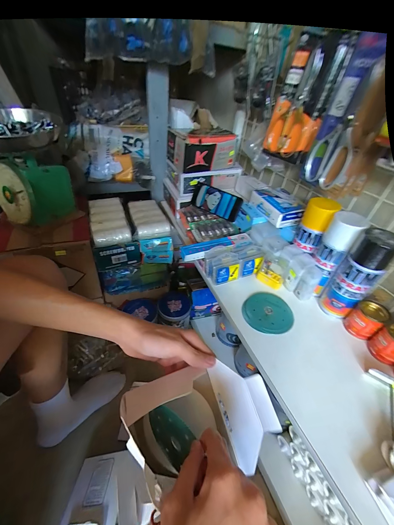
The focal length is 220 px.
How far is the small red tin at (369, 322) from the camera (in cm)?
45.7
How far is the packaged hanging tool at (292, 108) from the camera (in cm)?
51.7
